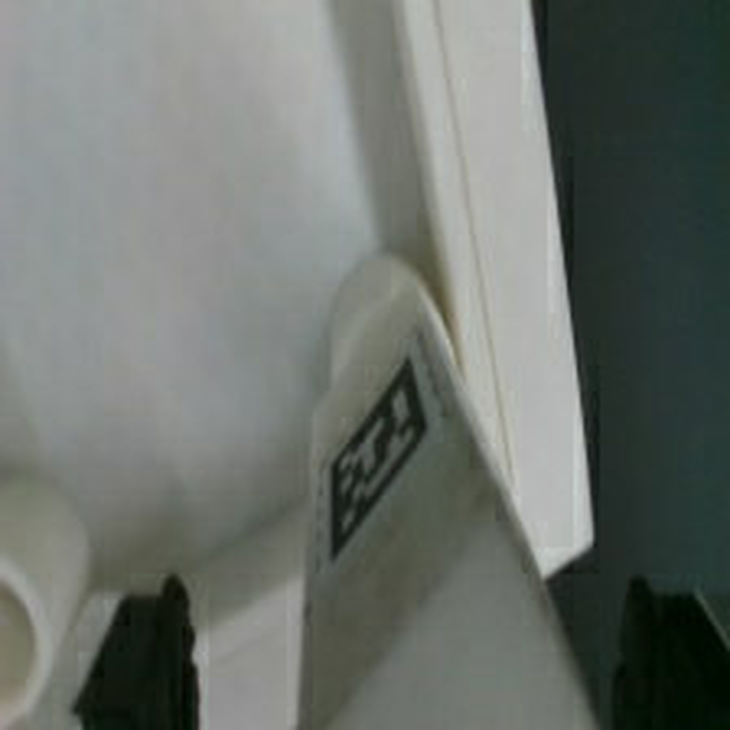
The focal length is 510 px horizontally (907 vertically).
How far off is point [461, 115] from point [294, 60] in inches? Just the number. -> 1.9
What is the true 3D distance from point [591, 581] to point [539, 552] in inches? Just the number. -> 2.0
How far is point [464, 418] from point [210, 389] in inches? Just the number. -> 4.0
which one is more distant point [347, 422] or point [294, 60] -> point [294, 60]
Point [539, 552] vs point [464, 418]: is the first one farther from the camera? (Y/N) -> Y.
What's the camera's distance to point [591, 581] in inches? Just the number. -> 7.3
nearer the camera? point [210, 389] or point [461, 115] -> point [461, 115]
